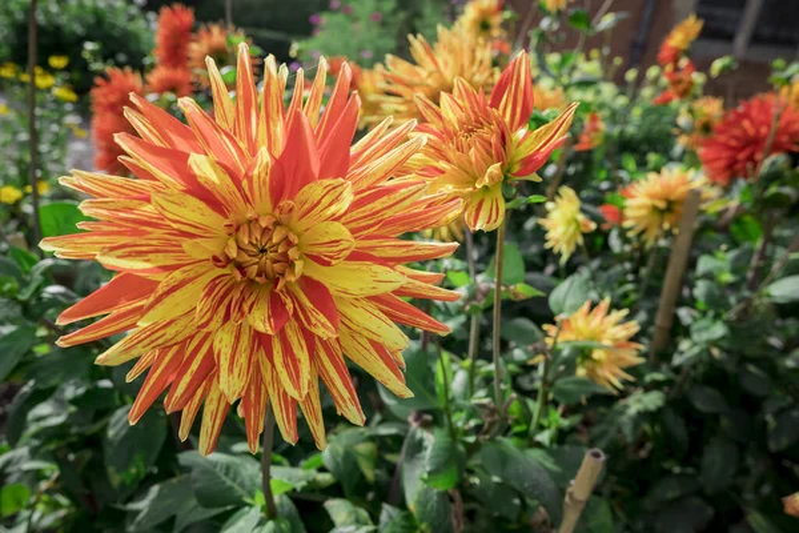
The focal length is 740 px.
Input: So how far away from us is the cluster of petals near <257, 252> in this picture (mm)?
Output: About 346 mm.
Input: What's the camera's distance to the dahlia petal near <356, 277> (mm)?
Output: About 336 mm.
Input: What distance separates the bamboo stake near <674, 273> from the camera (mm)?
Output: About 650 mm.
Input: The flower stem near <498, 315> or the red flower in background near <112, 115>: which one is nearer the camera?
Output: The flower stem.
